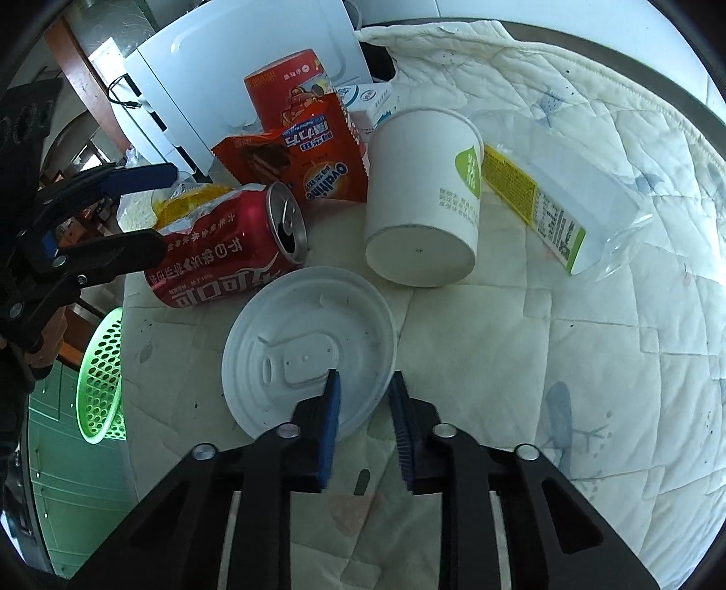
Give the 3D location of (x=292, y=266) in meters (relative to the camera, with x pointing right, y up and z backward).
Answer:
(-0.042, 0.026, -0.164)

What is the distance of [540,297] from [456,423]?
0.077 meters

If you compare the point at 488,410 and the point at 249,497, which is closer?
the point at 249,497

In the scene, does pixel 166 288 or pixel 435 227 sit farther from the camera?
pixel 166 288

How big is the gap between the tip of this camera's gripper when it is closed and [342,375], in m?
0.012

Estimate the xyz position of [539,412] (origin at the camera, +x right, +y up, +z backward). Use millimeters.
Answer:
(78, -46, -100)

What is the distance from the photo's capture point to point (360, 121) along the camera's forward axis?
218 millimetres

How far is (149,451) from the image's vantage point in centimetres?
14.5

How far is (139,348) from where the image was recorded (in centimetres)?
20.1

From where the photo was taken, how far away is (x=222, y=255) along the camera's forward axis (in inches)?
5.53

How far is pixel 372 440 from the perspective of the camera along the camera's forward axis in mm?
118

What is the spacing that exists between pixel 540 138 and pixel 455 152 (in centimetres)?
15.5

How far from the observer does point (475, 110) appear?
8.97 inches

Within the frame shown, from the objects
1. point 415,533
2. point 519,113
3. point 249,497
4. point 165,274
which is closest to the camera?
point 249,497

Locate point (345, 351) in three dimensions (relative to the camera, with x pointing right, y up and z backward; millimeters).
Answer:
(-9, -21, -138)

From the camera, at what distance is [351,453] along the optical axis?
11.7 centimetres

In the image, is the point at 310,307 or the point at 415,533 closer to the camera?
the point at 415,533

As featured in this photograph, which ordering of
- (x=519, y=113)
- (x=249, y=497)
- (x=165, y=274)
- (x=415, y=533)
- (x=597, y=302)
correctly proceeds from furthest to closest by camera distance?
(x=519, y=113)
(x=165, y=274)
(x=597, y=302)
(x=415, y=533)
(x=249, y=497)

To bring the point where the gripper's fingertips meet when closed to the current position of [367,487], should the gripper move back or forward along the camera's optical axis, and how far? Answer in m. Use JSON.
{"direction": "back", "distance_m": 0.022}

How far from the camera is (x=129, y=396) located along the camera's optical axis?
17.8 centimetres

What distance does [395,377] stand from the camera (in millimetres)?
116

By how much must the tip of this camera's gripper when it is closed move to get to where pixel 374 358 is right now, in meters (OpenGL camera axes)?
(0.004, 0.013, -0.001)

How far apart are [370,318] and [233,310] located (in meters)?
0.104

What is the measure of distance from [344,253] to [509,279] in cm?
10.1

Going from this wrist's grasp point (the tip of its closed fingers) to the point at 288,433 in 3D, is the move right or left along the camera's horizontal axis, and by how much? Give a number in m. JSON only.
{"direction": "left", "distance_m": 0.024}

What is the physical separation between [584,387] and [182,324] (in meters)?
0.271

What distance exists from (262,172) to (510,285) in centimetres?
17.3
